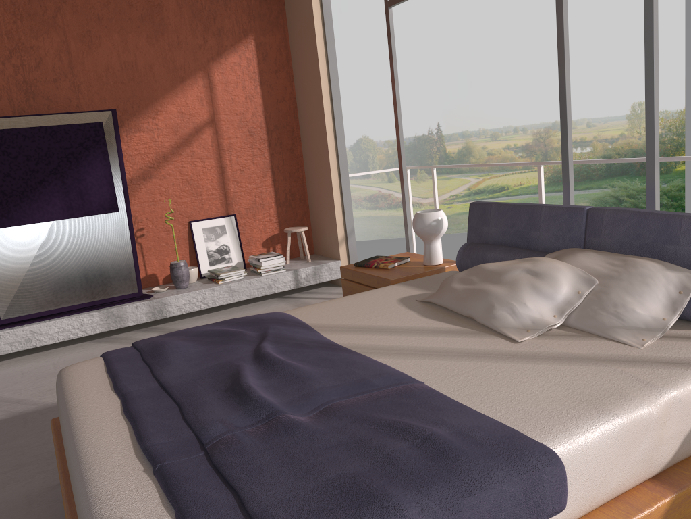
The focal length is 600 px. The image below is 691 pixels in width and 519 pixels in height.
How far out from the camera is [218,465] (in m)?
1.55

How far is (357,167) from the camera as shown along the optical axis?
74.2ft

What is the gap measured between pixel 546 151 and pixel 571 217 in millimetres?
19688

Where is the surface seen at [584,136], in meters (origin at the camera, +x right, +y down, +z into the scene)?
(8.38, -4.29, 20.97)

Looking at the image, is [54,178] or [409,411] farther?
[54,178]

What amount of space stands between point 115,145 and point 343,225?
2.17m

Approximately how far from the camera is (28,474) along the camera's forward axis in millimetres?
2854

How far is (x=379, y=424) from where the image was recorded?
1.66 metres

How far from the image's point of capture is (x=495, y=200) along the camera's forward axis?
2195cm

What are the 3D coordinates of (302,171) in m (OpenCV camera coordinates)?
(-0.44, -0.90, 6.18)

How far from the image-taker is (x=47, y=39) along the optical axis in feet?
16.2

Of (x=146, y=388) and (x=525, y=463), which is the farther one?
(x=146, y=388)

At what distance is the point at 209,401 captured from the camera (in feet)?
6.37

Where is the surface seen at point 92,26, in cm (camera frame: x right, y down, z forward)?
(-215, -197, 508)

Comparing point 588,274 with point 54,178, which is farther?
point 54,178

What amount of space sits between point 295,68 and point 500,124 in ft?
55.2

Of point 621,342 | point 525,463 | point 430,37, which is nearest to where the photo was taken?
point 525,463

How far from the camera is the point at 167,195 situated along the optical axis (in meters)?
5.54

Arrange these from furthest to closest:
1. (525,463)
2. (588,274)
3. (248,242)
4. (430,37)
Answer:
(430,37)
(248,242)
(588,274)
(525,463)

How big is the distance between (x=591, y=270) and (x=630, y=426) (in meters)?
0.95

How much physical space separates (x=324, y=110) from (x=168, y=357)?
367 cm

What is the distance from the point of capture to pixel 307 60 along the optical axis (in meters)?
5.69

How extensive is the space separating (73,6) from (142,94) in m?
0.86
